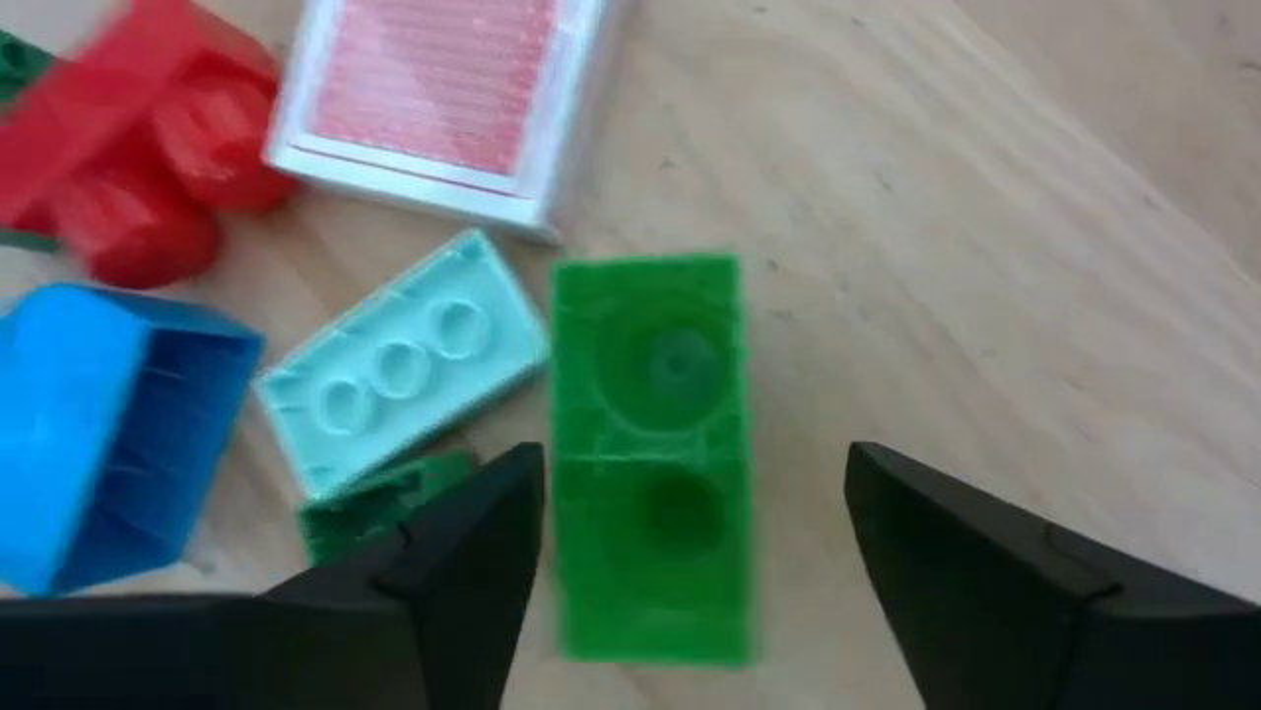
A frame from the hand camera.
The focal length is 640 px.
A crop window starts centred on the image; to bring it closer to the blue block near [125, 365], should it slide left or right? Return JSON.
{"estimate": "left"}

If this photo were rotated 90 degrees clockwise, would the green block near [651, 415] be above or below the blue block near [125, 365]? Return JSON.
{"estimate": "below"}

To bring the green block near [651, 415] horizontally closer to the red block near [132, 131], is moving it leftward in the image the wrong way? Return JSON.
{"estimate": "no"}

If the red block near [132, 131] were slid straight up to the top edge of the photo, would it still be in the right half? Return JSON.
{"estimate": "no"}

